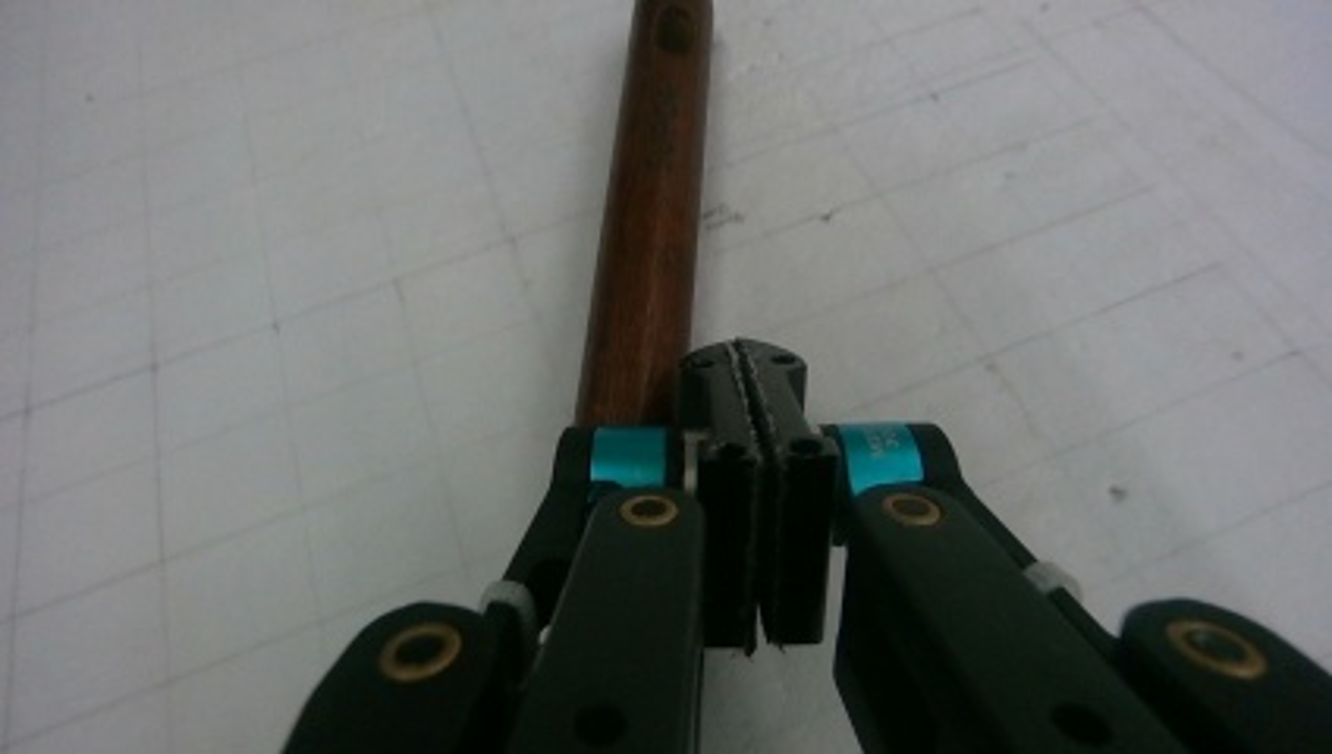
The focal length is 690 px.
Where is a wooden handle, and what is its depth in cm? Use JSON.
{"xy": [639, 318], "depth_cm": 9.6}
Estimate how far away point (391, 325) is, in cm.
13.0
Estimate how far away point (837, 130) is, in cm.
14.2
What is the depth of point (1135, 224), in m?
0.126
